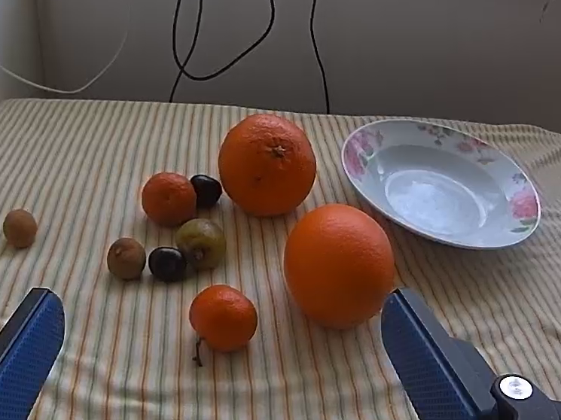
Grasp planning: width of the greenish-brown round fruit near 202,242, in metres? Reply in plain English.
The greenish-brown round fruit near 202,242 has a width of 0.030 m.
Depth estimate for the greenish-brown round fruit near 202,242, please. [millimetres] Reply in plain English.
The range from the camera to the greenish-brown round fruit near 202,242 is 290 mm.
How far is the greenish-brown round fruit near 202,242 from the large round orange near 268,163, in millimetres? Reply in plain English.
A string stretched from the greenish-brown round fruit near 202,242 to the large round orange near 268,163 would measure 72 mm.
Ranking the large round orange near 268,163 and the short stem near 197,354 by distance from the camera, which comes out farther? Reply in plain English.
Of the large round orange near 268,163 and the short stem near 197,354, the one farther from the camera is the large round orange.
